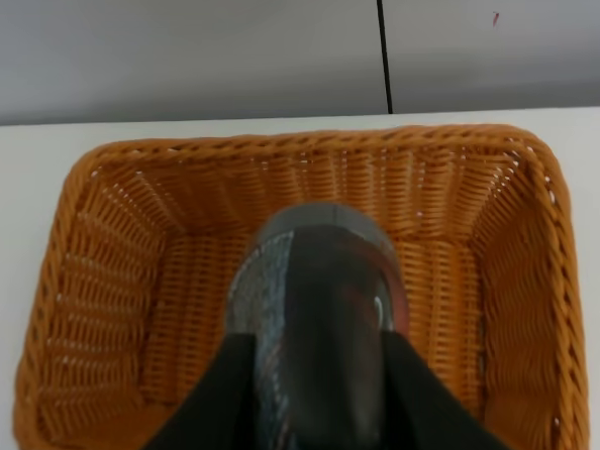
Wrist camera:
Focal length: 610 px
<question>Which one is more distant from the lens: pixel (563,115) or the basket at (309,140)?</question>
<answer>Pixel (563,115).</answer>
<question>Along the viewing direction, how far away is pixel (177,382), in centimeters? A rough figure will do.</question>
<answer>39 centimeters.</answer>
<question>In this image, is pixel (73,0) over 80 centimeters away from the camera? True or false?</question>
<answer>False.</answer>
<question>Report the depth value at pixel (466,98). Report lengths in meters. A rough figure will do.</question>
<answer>0.48 meters.</answer>
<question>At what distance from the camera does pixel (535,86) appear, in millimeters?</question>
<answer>466 millimeters.</answer>
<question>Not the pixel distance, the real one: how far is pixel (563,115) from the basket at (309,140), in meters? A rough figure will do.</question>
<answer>0.19 meters.</answer>
